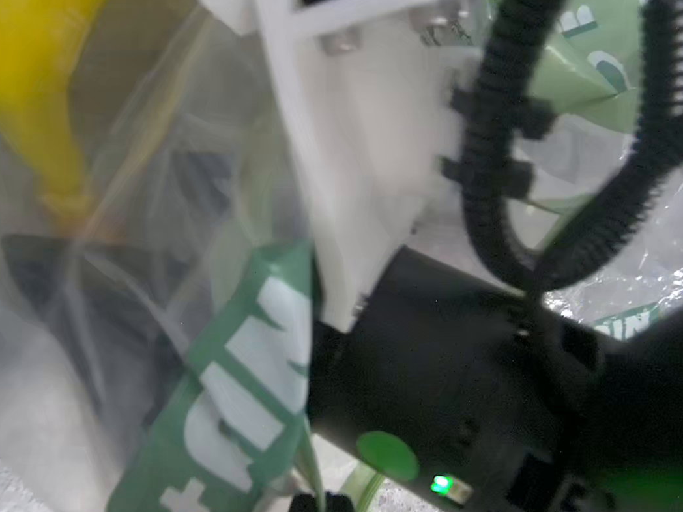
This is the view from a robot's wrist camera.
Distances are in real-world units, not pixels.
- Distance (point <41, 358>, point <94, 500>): 5.7 cm
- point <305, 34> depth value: 7.5 cm
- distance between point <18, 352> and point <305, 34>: 15.7 cm
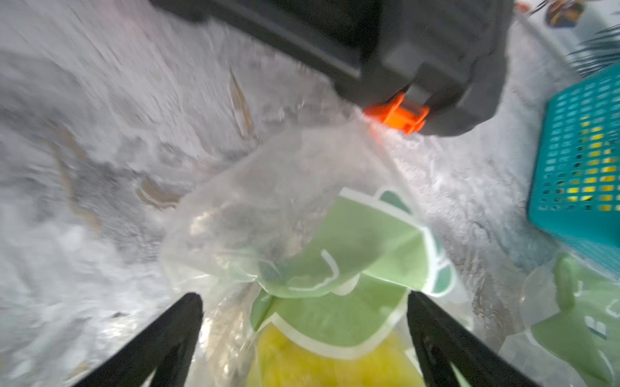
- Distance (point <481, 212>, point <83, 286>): 39.6 cm
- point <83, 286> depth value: 14.2 cm
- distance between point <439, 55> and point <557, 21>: 40.1 cm
